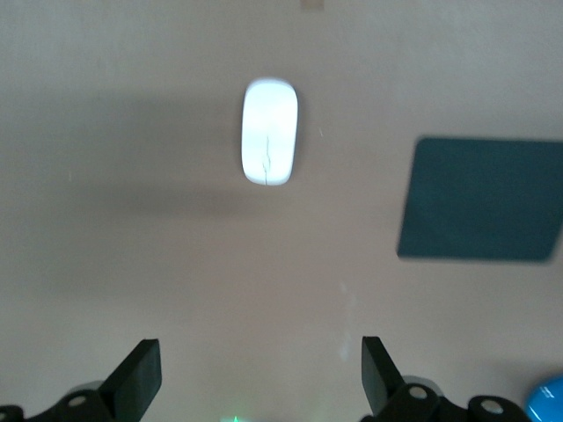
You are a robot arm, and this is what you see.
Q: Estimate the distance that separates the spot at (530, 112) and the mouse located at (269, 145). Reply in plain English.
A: 11.4 in or so.
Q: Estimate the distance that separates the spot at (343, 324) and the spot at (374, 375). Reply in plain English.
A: 15.1 in or so.
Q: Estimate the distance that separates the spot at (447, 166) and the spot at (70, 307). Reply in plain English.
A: 21.4 in or so.
